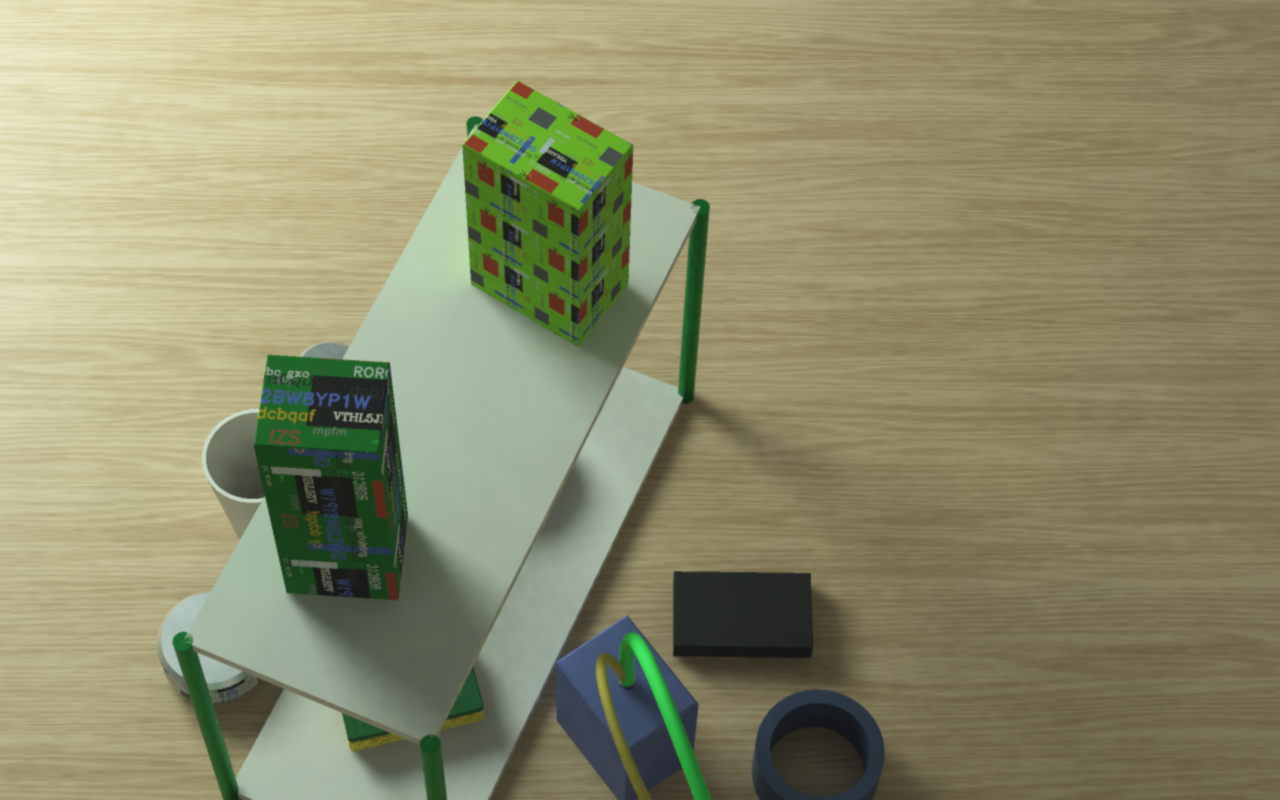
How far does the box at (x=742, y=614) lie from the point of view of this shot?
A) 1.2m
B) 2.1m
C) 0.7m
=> B) 2.1m
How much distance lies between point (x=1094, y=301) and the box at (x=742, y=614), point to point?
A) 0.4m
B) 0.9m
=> A) 0.4m
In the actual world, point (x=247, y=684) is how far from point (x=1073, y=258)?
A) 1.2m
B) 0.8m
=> B) 0.8m
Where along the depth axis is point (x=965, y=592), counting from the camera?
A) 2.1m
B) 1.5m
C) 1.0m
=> A) 2.1m
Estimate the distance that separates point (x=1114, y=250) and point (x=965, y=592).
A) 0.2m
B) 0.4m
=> B) 0.4m
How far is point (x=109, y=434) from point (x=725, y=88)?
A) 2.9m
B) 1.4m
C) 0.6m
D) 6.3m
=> C) 0.6m
